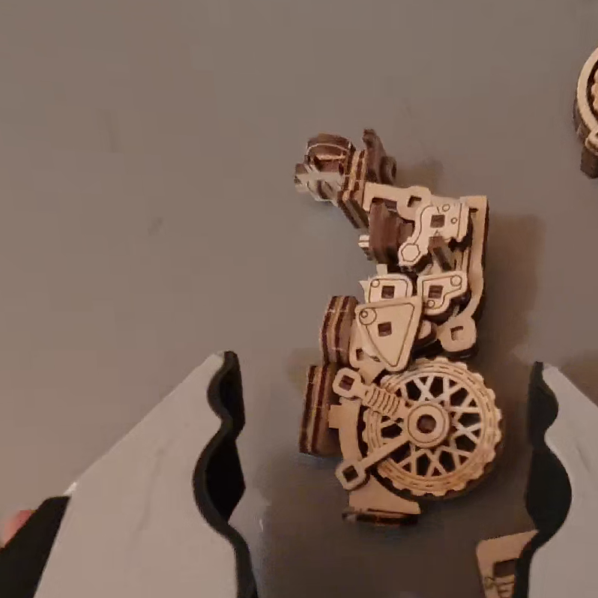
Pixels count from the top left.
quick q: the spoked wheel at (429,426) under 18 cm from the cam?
yes
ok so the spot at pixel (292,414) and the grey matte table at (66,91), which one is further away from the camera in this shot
The more distant is the grey matte table at (66,91).
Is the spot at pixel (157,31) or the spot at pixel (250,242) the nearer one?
The spot at pixel (250,242) is closest.
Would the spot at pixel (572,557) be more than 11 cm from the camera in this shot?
no
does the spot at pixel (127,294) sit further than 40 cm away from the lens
no
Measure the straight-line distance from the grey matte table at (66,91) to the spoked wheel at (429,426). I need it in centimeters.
15.4 cm or so.
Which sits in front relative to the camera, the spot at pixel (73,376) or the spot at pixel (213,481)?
The closer one is the spot at pixel (213,481).
